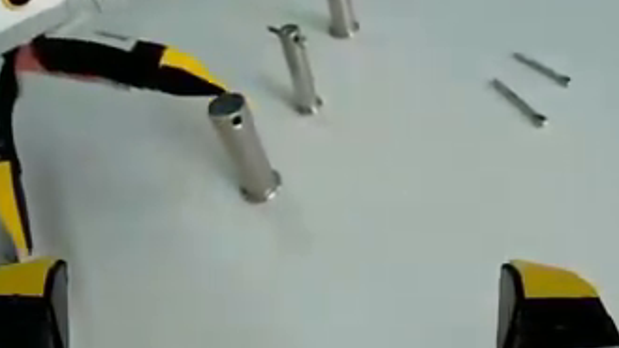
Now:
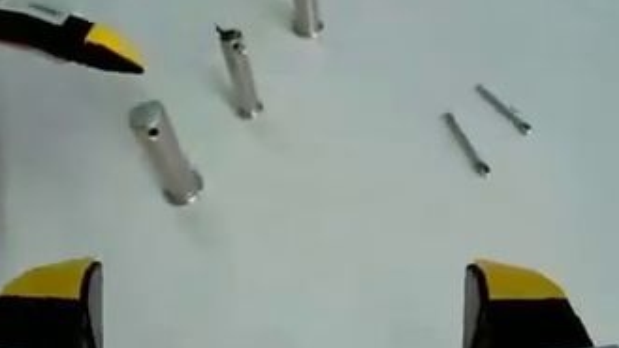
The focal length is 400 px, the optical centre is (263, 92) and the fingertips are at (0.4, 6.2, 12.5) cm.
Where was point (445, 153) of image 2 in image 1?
[501, 112]
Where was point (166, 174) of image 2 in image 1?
[244, 169]
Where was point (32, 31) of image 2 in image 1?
[98, 59]
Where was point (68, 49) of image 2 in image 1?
[139, 76]
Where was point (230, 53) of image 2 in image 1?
[290, 48]
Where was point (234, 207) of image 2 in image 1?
[313, 196]
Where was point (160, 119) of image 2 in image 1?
[242, 109]
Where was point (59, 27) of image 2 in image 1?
[128, 53]
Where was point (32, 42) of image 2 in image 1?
[98, 71]
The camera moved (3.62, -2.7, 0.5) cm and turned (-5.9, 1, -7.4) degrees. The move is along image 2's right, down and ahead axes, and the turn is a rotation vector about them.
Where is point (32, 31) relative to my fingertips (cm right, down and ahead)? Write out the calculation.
In image 1: (98, 59)
Lens distortion: too large to triangulate
Depth: about 25.1 cm
Right of the camera: about -16.6 cm
Down from the camera: about -4.4 cm
Offset = (right, down, depth) - fingertips = (-16.6, -4.4, 25.1) - (0.4, 6.2, 12.5) = (-17.0, -10.6, 12.6) cm
Between the fingers? no
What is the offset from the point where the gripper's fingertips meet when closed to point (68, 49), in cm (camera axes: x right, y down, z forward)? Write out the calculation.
In image 1: (139, 76)
Lens distortion: too large to triangulate
Depth: about 25.5 cm
Right of the camera: about -13.6 cm
Down from the camera: about -3.0 cm
Offset = (right, down, depth) - fingertips = (-13.6, -3.0, 25.5) - (0.4, 6.2, 12.5) = (-14.0, -9.2, 13.0) cm
Between the fingers? no
